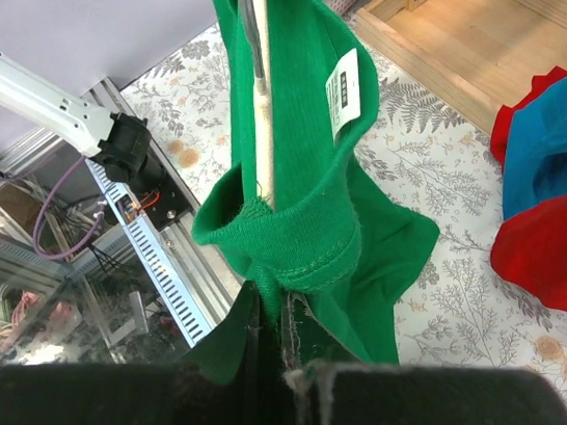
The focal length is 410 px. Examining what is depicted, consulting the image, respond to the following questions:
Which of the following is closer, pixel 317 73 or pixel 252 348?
pixel 252 348

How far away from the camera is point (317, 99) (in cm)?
17.7

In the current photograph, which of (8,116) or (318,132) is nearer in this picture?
(318,132)

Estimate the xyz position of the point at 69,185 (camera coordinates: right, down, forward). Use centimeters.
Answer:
(-46.0, -5.8, 85.9)

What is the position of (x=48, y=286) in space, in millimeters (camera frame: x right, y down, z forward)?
(-520, 163, 873)

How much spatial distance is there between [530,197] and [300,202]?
0.505 m

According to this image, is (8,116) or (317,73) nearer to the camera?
(317,73)

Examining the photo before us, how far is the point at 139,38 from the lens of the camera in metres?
0.854

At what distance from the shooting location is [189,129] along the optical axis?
29.70 inches

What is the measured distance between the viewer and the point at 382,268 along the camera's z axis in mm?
547

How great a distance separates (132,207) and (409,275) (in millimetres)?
473

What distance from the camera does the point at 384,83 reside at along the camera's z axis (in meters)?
0.702

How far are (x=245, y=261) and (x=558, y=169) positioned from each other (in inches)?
20.77

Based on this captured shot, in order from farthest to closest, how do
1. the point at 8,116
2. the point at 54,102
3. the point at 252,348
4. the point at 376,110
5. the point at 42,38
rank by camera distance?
the point at 8,116 > the point at 42,38 > the point at 54,102 > the point at 376,110 > the point at 252,348

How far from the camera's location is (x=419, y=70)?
2.187ft

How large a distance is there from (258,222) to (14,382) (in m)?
0.084

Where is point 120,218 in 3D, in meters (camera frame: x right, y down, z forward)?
(-0.285, 0.011, 0.705)

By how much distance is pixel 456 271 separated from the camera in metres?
0.546

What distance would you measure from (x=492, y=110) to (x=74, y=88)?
2.580 feet

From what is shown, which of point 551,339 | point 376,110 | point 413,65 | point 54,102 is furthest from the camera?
point 413,65

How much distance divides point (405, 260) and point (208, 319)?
294 millimetres

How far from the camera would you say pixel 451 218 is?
0.578 meters

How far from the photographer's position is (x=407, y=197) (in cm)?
60.6
